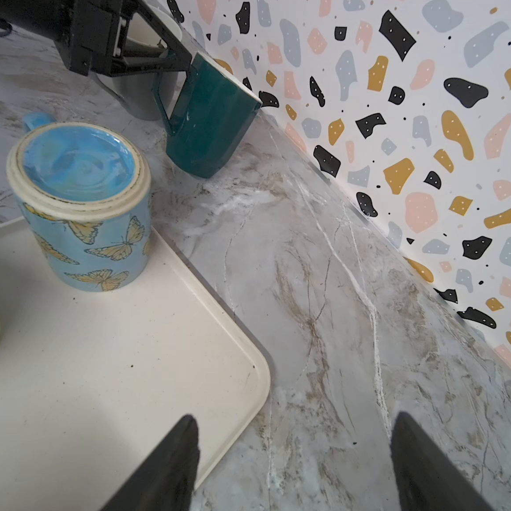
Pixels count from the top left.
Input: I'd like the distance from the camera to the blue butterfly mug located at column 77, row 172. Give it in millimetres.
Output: 204 millimetres
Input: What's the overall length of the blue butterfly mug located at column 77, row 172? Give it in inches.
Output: 5.1 inches
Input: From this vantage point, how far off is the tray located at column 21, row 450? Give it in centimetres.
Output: 21.1 centimetres
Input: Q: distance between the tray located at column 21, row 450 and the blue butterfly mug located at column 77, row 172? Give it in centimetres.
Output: 18.8 centimetres
